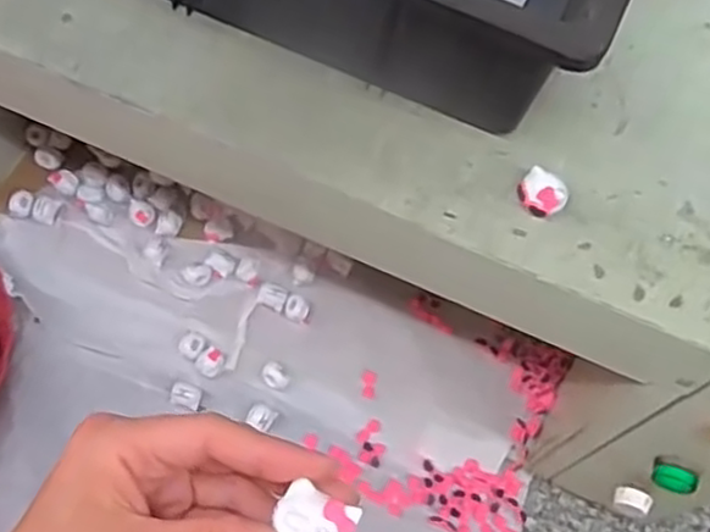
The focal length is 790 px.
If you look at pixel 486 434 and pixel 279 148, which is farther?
pixel 486 434

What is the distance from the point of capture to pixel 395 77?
45.8 centimetres

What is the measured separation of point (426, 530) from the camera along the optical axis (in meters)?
0.660

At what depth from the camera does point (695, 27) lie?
54.7cm

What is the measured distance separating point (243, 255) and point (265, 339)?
83mm

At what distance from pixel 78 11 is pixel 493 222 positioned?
28.5cm

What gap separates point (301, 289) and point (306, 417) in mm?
116

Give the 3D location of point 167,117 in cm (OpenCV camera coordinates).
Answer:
(-11.1, -8.7, 46.7)

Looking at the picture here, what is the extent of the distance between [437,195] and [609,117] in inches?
4.75

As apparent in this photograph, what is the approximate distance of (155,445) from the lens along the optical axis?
0.255m

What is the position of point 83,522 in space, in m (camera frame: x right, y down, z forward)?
(-0.087, 0.082, 0.240)

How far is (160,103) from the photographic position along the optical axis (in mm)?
470

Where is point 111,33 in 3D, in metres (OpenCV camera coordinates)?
(-0.150, -0.143, 0.488)

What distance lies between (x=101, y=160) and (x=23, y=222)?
9.5 cm

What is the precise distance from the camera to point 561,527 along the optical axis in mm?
681

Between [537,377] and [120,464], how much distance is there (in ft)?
1.714

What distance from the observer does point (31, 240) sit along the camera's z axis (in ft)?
2.344

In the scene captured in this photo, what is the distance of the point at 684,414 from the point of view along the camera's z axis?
53.8 centimetres

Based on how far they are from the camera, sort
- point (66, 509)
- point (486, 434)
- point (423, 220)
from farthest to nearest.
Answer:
point (486, 434) → point (423, 220) → point (66, 509)

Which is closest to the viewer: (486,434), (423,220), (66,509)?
(66,509)

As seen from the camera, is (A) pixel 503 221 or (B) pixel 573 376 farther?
(B) pixel 573 376

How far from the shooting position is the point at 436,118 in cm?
48.2

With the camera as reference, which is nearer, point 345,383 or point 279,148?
point 279,148
